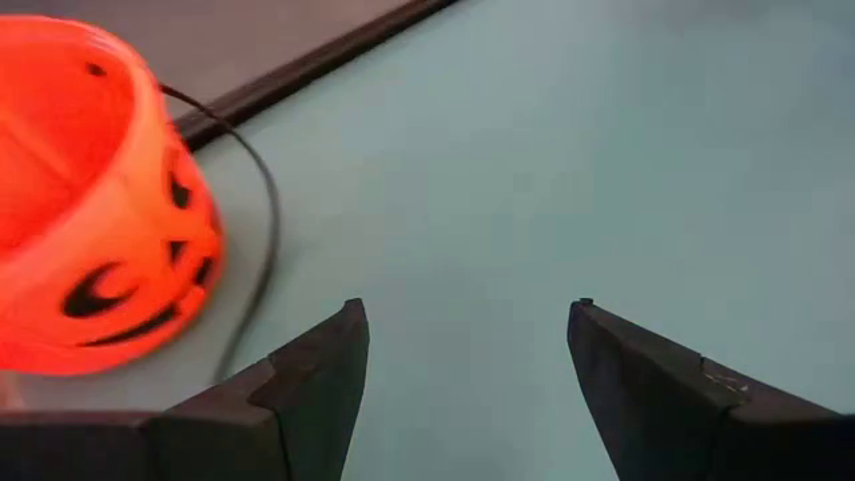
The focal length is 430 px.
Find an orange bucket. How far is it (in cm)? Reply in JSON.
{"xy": [111, 233], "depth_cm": 18.1}
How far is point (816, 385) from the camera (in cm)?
26.8
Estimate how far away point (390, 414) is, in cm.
25.9
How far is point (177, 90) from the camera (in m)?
0.38
